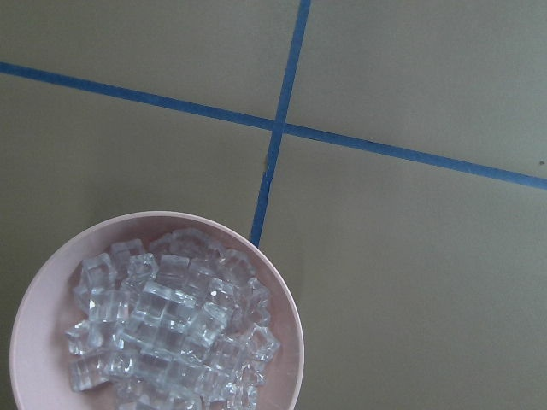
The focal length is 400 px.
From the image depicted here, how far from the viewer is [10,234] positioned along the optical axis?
0.365 m

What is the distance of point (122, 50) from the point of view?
37.5 centimetres

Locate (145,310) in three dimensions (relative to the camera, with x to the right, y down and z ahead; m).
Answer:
(-0.100, 0.083, 0.307)

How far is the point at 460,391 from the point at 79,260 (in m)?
0.366

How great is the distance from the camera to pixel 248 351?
0.325 meters

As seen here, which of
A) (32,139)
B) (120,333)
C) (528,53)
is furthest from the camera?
(528,53)

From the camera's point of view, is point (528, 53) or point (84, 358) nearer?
point (84, 358)

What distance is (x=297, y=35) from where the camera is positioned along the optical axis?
1.259ft

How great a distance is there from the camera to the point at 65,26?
37.3 cm

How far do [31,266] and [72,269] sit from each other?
93 mm

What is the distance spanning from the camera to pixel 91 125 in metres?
0.371

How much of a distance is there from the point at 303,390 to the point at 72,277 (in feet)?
0.757

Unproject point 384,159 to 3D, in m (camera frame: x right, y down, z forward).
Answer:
(0.107, -0.043, 0.385)

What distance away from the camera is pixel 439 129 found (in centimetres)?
38.8

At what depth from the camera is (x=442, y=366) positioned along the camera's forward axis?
38.2cm

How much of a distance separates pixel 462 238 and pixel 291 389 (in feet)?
0.733

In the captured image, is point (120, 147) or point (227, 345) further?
point (120, 147)

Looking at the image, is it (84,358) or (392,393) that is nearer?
(84,358)

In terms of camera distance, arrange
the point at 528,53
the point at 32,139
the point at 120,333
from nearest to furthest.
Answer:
the point at 120,333, the point at 32,139, the point at 528,53

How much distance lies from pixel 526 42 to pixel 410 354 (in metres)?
0.331

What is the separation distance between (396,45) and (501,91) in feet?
0.377

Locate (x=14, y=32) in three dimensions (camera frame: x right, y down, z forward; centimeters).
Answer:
(-24.5, -16.1, 37.0)

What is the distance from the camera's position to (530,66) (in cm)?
39.5
